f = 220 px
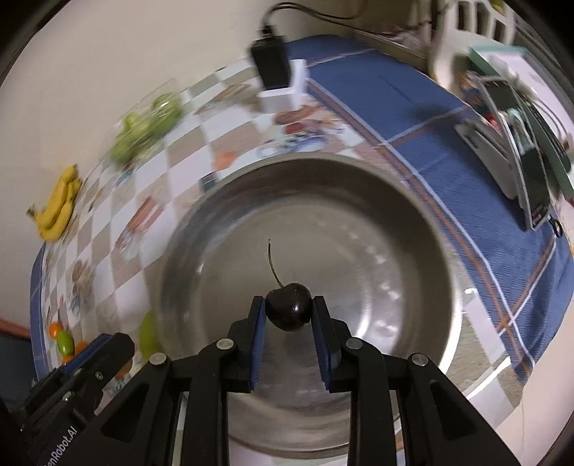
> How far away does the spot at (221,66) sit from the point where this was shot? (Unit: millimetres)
I'd estimate 345 mm.
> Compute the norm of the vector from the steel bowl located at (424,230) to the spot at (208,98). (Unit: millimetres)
About 389 mm.
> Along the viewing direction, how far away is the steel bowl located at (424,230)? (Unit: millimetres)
I'd estimate 134 mm.
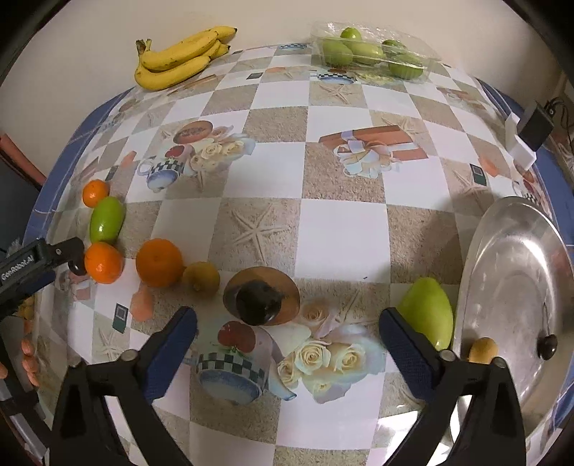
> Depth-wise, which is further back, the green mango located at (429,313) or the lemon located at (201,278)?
The lemon, it's more distant.
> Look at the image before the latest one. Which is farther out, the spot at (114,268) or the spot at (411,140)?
The spot at (114,268), by depth.
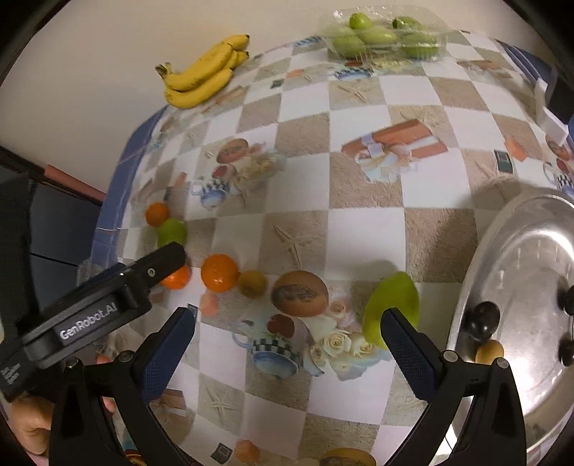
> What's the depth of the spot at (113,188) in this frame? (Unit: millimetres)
Close to 495 mm.
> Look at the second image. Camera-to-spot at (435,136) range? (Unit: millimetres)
176 mm.
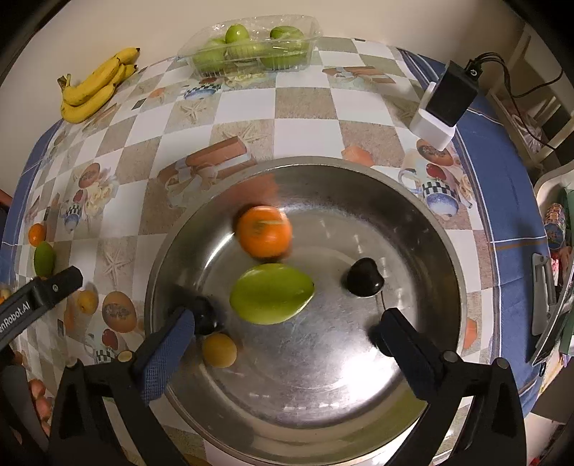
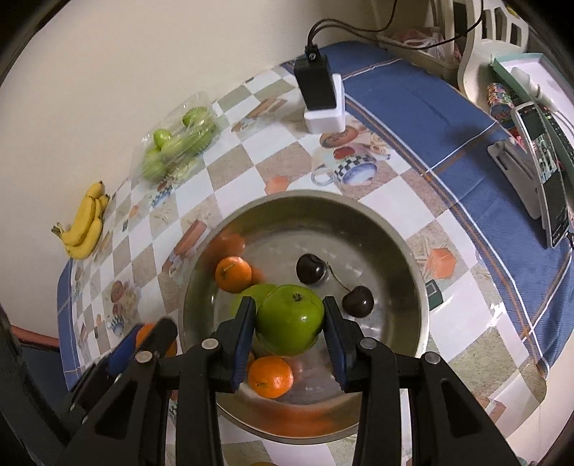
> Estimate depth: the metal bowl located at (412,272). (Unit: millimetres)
Around 149 mm.
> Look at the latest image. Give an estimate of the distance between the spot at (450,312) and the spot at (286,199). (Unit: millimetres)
About 192 mm.
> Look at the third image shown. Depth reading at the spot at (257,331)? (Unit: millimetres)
Around 194 mm.
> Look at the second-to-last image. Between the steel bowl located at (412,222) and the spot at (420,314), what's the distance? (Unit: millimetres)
They're about 74 mm apart.
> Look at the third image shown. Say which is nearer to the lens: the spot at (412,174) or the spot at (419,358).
The spot at (419,358) is nearer the lens.
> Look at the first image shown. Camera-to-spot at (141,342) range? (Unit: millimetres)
I'd say 150 mm.
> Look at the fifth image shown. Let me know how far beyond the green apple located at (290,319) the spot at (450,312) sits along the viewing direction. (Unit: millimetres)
Roughly 56 mm farther from the camera.
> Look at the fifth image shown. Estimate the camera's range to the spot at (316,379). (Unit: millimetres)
Around 176 mm.
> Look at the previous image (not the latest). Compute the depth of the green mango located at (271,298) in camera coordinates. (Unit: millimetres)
128 mm or so.
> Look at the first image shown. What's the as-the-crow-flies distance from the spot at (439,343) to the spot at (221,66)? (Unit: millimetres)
Roughly 568 mm.
